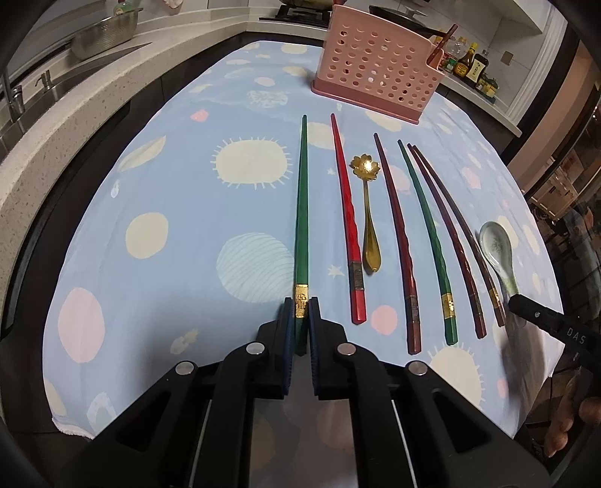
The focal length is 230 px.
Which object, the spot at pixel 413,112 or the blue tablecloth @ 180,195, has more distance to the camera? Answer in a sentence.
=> Between the spot at pixel 413,112 and the blue tablecloth @ 180,195, the object deeper in the scene is the spot at pixel 413,112.
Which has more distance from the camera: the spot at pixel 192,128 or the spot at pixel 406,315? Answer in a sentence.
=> For the spot at pixel 406,315 versus the spot at pixel 192,128, the deeper object is the spot at pixel 192,128.
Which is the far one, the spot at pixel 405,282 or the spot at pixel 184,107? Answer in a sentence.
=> From the camera's viewpoint, the farther of the spot at pixel 405,282 and the spot at pixel 184,107 is the spot at pixel 184,107.
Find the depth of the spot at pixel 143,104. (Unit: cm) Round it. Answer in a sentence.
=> Measured from the camera, the spot at pixel 143,104 is 22 cm away.
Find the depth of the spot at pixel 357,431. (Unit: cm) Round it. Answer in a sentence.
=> The range from the camera to the spot at pixel 357,431 is 5 cm.
